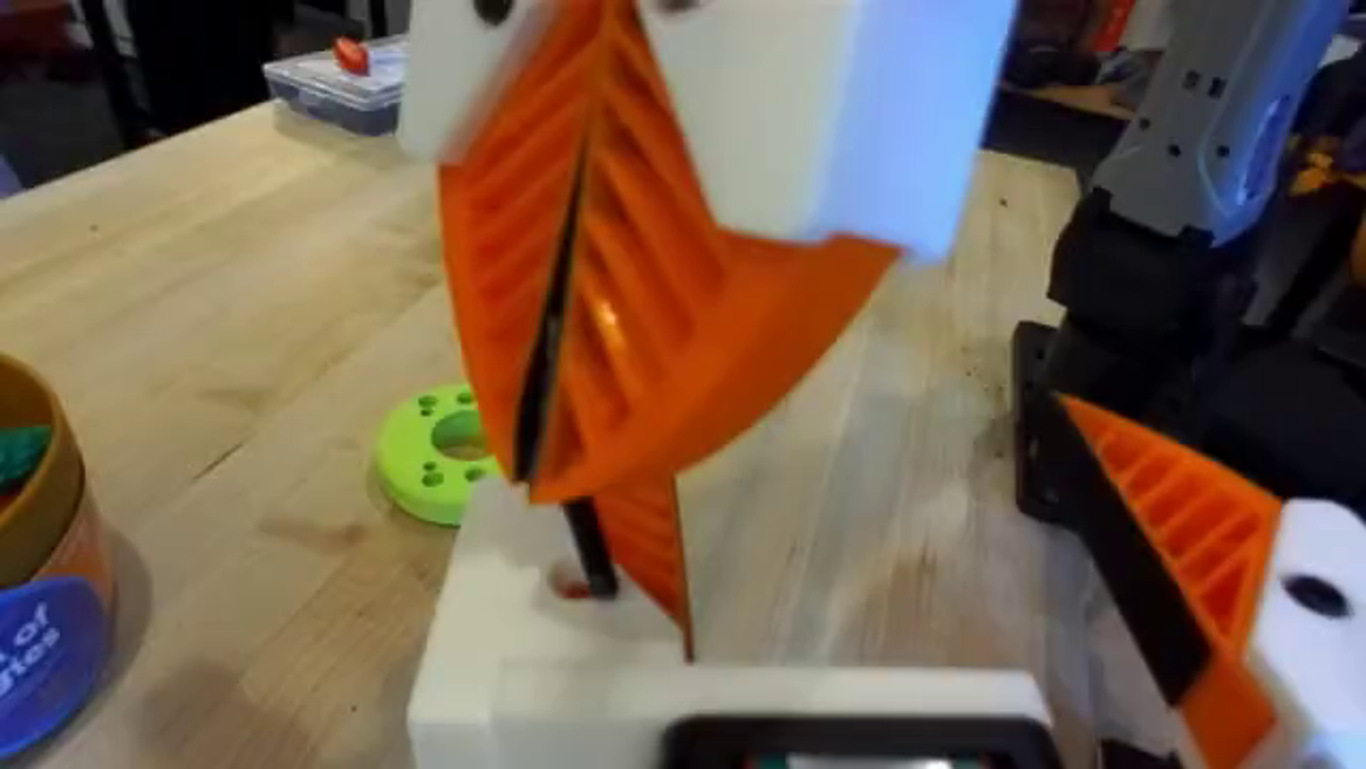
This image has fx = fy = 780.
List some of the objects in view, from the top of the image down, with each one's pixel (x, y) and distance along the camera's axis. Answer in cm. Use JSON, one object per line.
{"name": "small red object", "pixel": [351, 56], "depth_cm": 73.4}
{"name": "clear plastic case", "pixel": [314, 84], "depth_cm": 70.5}
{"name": "green plastic ring", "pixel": [430, 456], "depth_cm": 37.0}
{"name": "small red object", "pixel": [566, 582], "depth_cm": 12.6}

